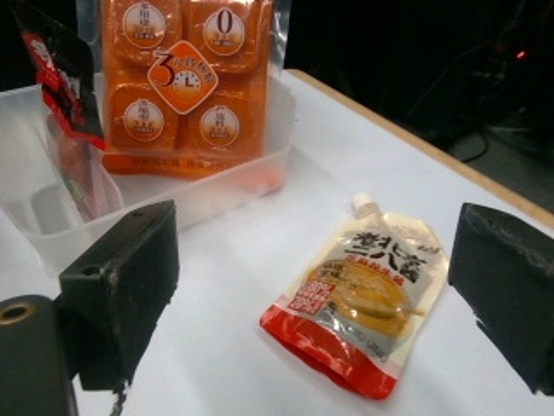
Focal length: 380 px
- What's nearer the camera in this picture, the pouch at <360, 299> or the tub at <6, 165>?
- The pouch.
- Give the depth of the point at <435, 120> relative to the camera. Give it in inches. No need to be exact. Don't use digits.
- Sixty inches.
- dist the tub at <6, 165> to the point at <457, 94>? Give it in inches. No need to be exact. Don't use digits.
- Fifty-nine inches.
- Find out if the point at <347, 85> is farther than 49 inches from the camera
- Yes.
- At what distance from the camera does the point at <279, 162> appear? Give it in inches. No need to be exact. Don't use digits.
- Thirteen inches.
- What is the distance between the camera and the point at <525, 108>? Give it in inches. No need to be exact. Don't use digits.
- Seventy-three inches.
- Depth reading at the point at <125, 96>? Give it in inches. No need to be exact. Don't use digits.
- Thirteen inches.
